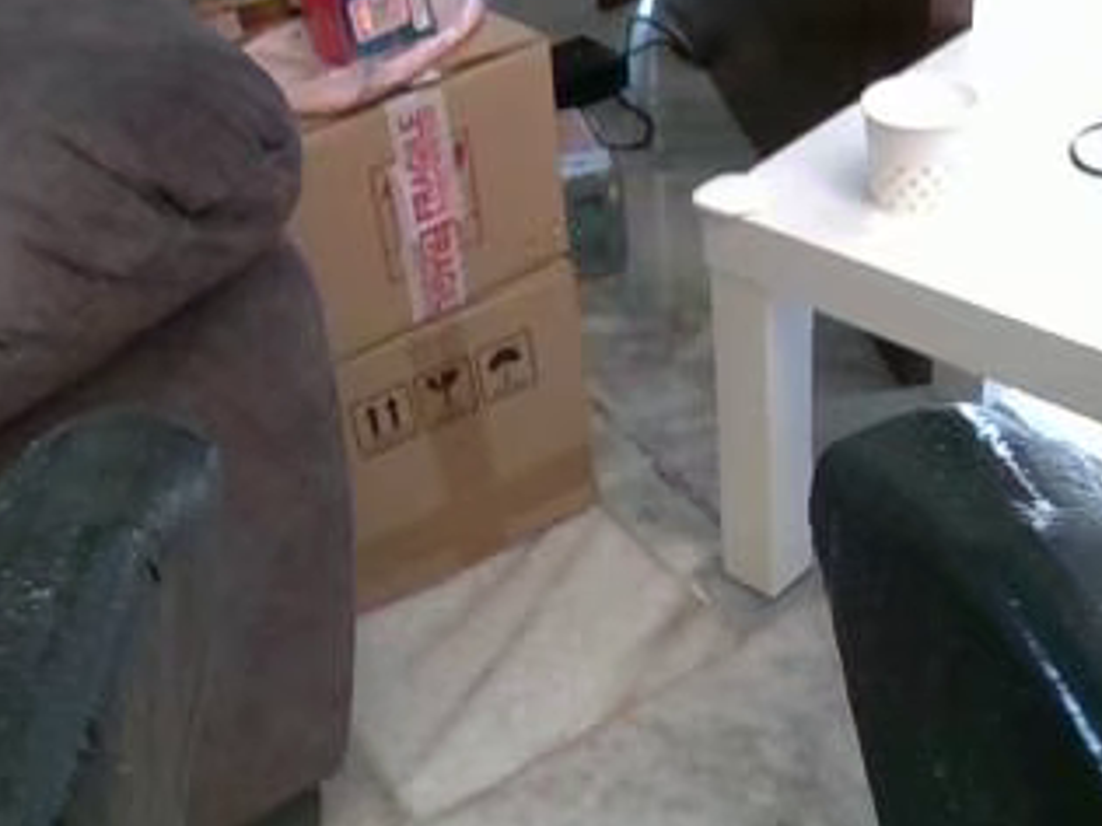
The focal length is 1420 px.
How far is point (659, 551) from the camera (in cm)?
114.2
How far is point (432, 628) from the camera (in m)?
1.116
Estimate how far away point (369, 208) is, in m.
0.962
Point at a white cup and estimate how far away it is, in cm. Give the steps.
Position in the image: (914, 113)
Endpoints: (918, 75), (918, 211)
Span in pixels = 211 - 75 = 136 px
True span ≈ 8.3 cm
Depth = focal length × true span / span in pixels = 1420 × 8.3 / 136 = 86.7 cm
